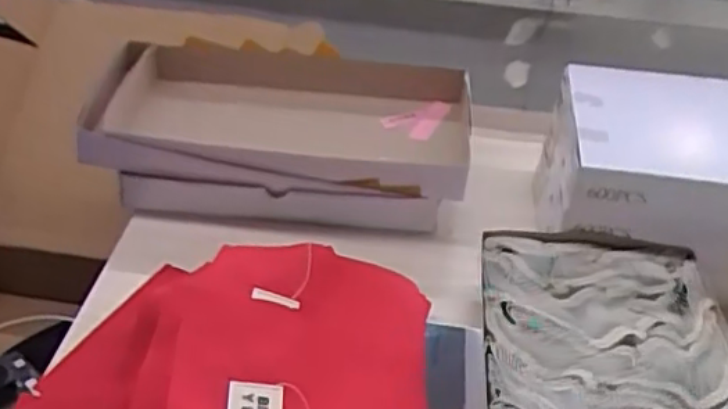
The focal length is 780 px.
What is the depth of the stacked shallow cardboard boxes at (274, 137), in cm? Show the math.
Opposite edges: (78, 122), (470, 152)
Real size: about 36.3 cm
Apparent size = sqrt((470 - 78)^2 + (152 - 122)^2) = 393 px
Distance = focal length * real size / apparent size = 780 * 36.3 / 393 = 72.0 cm
